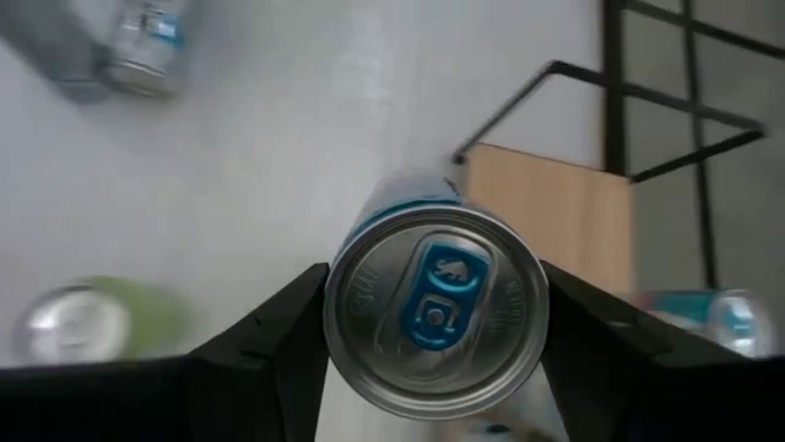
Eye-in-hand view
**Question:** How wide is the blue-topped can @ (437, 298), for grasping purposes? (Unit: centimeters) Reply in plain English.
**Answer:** The blue-topped can @ (437, 298) measures 5.2cm across.

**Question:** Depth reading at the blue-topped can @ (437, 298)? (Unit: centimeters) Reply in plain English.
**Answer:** The depth of the blue-topped can @ (437, 298) is 9.1cm.

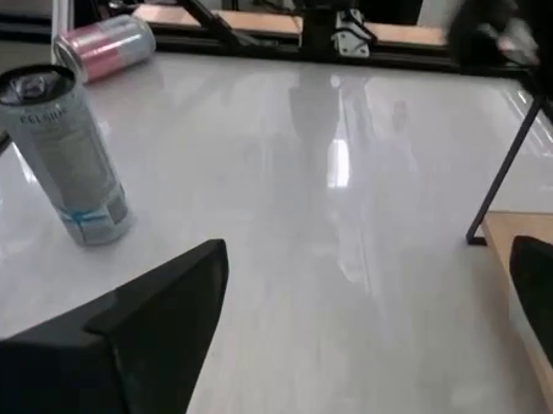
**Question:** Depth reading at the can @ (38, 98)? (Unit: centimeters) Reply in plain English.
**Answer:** The depth of the can @ (38, 98) is 27.4cm.

